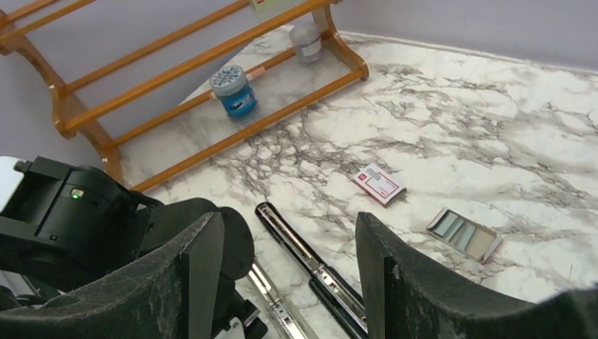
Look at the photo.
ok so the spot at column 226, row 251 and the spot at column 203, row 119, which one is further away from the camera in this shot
The spot at column 203, row 119.
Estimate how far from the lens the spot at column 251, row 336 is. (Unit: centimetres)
37.1 cm.
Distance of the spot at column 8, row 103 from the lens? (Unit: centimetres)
68.1 cm.
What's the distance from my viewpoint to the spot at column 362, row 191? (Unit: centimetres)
57.9 cm.
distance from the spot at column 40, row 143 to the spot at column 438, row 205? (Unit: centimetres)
67.9 cm.
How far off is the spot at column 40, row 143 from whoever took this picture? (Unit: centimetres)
73.6 cm.
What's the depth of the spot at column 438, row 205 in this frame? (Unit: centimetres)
53.0 cm.
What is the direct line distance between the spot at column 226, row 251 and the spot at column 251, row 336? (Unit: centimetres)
10.9 cm.
